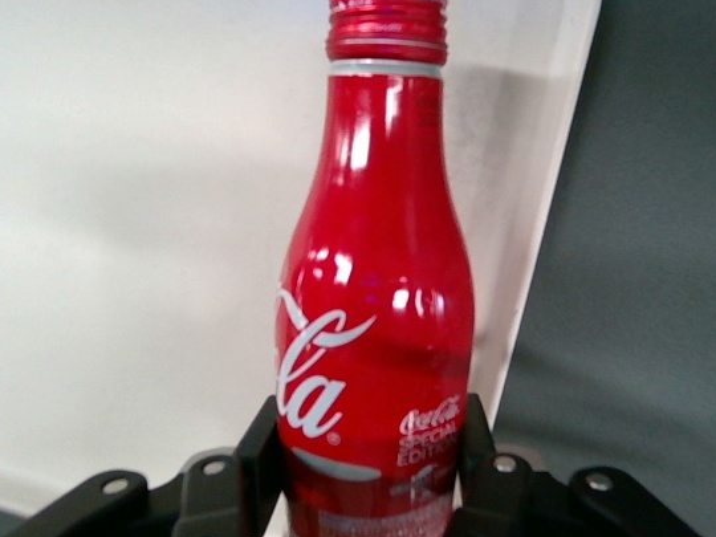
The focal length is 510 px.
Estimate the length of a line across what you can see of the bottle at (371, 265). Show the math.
True span ≈ 3.9 cm
Opposite edges: (284, 265), (468, 265)
Apparent span = 468 - 284 = 184 px
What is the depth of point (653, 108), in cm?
18.0
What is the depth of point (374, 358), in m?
0.100
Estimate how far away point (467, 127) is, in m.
0.189
